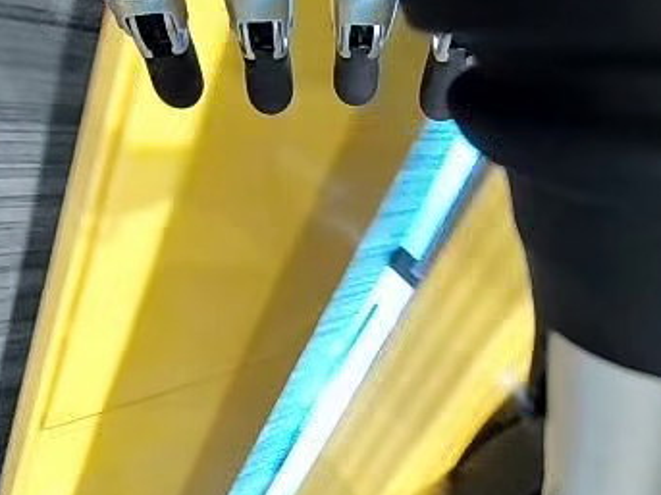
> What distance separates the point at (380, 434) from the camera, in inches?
The depth is 13.3 inches.
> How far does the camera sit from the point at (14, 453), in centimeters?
It's about 84.1 centimeters away.
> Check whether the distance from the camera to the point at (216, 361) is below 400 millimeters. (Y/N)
N
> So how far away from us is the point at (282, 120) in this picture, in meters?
The depth is 0.745 meters.
